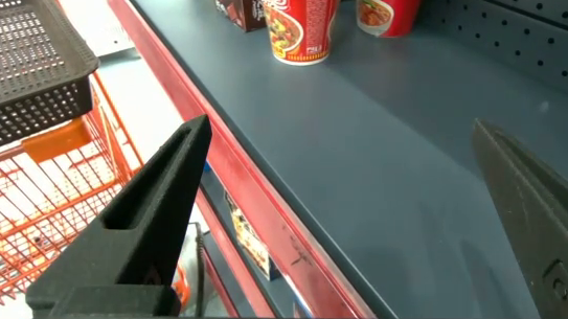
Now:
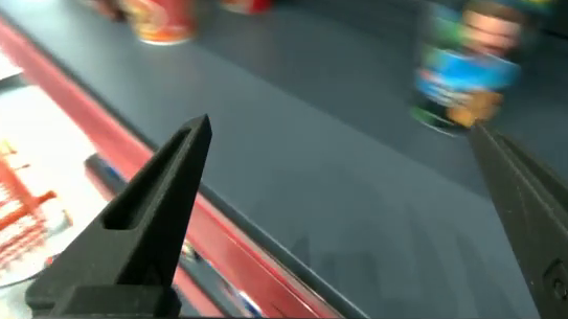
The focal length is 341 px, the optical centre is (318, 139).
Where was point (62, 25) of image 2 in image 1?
[192, 28]
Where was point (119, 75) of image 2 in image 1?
[247, 93]
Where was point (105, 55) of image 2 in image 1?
[233, 68]
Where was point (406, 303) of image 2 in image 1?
out of view
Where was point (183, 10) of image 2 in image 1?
[321, 30]
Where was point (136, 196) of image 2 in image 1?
on the gripper
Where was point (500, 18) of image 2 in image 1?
out of view
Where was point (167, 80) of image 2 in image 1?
[298, 106]
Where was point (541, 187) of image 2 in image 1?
on the gripper
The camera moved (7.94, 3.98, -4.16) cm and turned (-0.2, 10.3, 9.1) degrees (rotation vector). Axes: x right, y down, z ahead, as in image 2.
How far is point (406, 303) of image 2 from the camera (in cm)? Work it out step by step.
Same point in image 1: out of view, so can't triangulate
Depth by eye ≈ 21.0 cm
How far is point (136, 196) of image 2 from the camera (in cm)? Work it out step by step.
Same point in image 1: it moves with the camera, so can't triangulate
Depth by eye ≈ 8.5 cm
